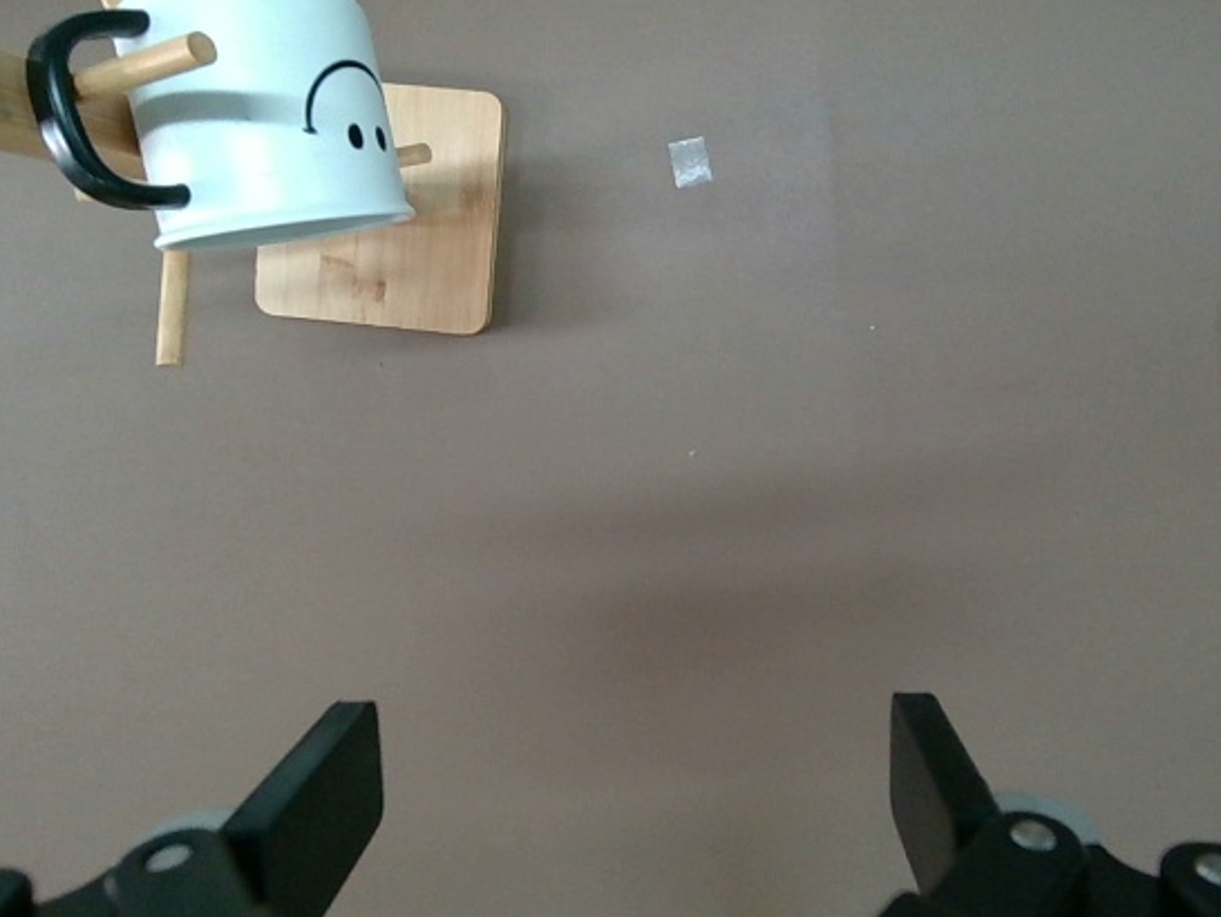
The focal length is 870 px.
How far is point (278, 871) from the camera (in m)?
0.115
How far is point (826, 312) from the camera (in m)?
0.575
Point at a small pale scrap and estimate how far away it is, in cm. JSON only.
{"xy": [685, 155], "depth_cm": 57.0}
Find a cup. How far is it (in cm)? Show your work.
Position in the image: (269, 146)
Opposite edges: (55, 153), (379, 76)
Size in pixels = sqrt((379 - 55)^2 + (153 - 76)^2) = 333 px
True size ≈ 11.2 cm
Depth = focal length * true size / size in pixels = 870 * 11.2 / 333 = 29.3 cm
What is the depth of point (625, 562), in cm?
60.0
